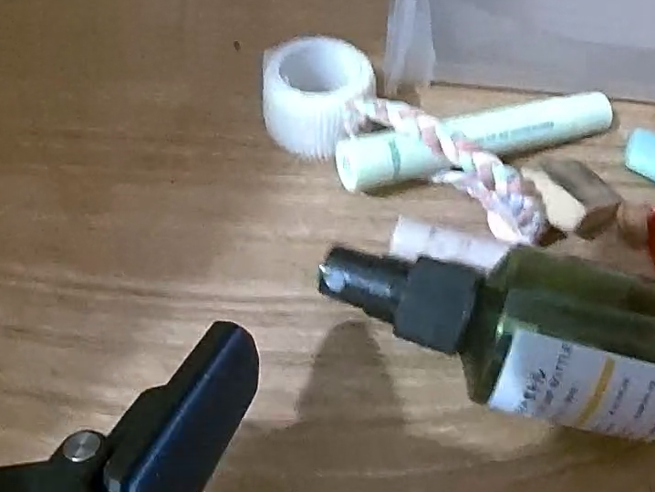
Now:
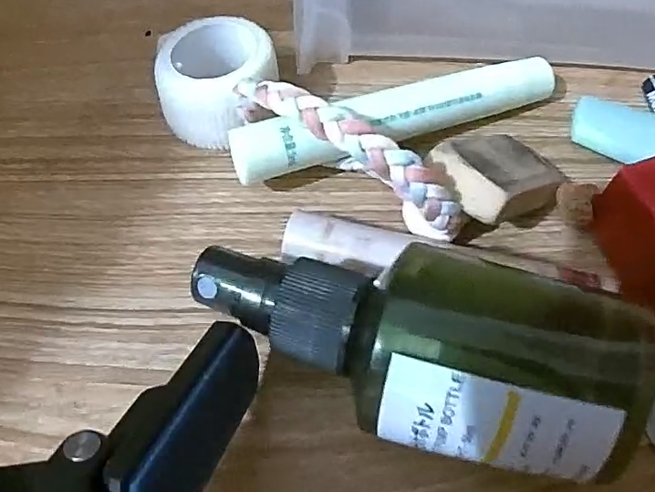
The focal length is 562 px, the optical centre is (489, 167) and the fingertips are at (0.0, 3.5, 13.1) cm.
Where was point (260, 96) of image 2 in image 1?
[379, 112]
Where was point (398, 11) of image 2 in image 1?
[475, 43]
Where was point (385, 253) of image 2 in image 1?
[486, 254]
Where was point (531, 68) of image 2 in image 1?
[592, 101]
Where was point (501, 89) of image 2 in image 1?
[569, 119]
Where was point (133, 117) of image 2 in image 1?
[229, 122]
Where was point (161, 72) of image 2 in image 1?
[269, 83]
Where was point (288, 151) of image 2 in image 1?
[394, 163]
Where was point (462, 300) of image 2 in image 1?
[568, 289]
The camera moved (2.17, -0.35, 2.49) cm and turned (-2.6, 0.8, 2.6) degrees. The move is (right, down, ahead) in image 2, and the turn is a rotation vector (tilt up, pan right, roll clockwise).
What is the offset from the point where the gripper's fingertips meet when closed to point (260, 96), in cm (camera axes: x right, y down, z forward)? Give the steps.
Same point in image 1: (379, 112)
Lens distortion: too large to triangulate
Depth by eye ≈ 13.4 cm
Right of the camera ≈ -5.8 cm
Down from the camera ≈ -1.8 cm
From the fingertips = (right, down, depth) − fingertips = (-5.8, -1.8, 13.4) − (0.0, 3.5, 13.1) = (-5.8, -5.3, 0.3) cm
Between the fingers? no
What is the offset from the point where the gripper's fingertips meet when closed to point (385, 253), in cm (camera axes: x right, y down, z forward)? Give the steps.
Same point in image 1: (486, 254)
Lens distortion: small
Without the rotation = (486, 254) rotated by (2.6, -0.8, -2.6) degrees = (482, 228)
Parallax in x = 482 − 385 = 97 px
Pixels from centre = 482 − 489 = -7 px
Depth = (focal length × move right − pixels from centre × move ahead) ÷ parallax = (562 × 2.17 − (-7) × 2.49) ÷ 97 = (1219.54 − (-17.43)) ÷ 97 = 1236.97 ÷ 97 = 12.8 cm
Right of the camera = (x − centre x) × depth ÷ focal length = (385 − 489) × 12.8 ÷ 562 = -2.4 cm
Down from the camera = (y − centre y) × depth ÷ focal length = (253 − 167) × 12.8 ÷ 562 = 2.0 cm
From the fingertips = (right, down, depth) − fingertips = (-2.4, 2.0, 12.8) − (0.0, 3.5, 13.1) = (-2.4, -1.5, -0.3) cm
Between the fingers? maybe
